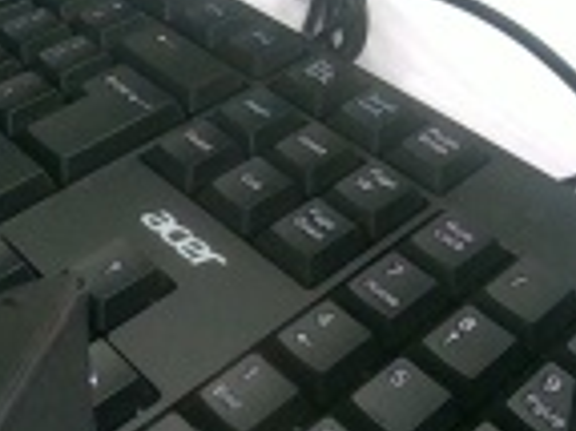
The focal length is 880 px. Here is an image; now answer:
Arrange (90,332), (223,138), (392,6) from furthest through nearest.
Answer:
1. (392,6)
2. (223,138)
3. (90,332)

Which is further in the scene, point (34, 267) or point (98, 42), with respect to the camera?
point (98, 42)

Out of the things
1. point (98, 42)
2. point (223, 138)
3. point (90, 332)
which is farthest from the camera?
point (98, 42)

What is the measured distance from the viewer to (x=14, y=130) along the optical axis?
0.213 m

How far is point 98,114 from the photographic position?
0.211 metres

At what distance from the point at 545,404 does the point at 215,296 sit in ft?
0.217

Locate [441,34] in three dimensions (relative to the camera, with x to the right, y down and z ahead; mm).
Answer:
(49, -58, 290)

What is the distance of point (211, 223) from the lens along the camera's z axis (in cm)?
19.0

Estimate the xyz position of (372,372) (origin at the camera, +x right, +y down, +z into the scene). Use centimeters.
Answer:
(1.6, 3.0, 16.4)

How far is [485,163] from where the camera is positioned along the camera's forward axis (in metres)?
0.207

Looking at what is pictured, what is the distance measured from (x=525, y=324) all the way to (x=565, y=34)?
6.18 inches

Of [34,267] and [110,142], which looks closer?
[34,267]

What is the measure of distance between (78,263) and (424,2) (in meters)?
0.176

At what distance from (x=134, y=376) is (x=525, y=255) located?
8.4cm

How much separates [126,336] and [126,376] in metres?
0.011

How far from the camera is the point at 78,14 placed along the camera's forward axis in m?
0.249

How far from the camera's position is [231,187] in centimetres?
19.3

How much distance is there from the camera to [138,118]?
210 millimetres

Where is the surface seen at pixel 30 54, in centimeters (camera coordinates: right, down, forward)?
(-6.9, -4.2, 23.4)

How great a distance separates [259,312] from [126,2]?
118mm

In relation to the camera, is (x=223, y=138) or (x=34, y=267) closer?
(x=34, y=267)

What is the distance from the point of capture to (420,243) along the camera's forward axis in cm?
18.3

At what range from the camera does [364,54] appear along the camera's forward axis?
0.276 meters
